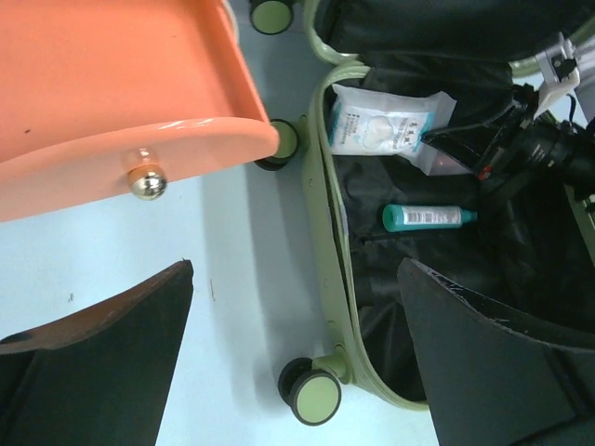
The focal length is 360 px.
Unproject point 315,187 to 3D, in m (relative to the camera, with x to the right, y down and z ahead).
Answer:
(0.017, -0.044, 0.413)

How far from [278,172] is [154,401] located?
0.392 m

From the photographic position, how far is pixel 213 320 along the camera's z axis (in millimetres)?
398

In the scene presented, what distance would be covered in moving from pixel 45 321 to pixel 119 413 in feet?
1.070

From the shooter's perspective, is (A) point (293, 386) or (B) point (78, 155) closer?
(B) point (78, 155)

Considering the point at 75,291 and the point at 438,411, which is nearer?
the point at 438,411

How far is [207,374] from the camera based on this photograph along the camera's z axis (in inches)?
14.94

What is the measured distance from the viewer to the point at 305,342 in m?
0.426

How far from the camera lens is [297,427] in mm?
395

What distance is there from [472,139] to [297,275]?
27.3 cm

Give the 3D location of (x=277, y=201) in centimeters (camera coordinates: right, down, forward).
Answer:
(-3.0, -3.2, 46.9)

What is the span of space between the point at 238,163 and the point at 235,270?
0.180 m

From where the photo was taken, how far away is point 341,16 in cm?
41.5

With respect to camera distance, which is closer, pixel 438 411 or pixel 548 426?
pixel 548 426

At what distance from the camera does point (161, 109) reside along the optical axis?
0.838 feet

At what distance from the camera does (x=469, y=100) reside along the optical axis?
533 millimetres

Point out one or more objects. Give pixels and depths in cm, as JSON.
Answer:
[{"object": "wheel", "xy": [314, 395], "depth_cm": 36.2}, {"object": "packet", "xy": [381, 125], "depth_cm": 46.6}, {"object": "orange drawer", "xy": [112, 93], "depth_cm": 24.6}, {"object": "tube", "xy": [429, 217], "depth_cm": 51.7}]

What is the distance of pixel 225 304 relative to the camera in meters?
0.408
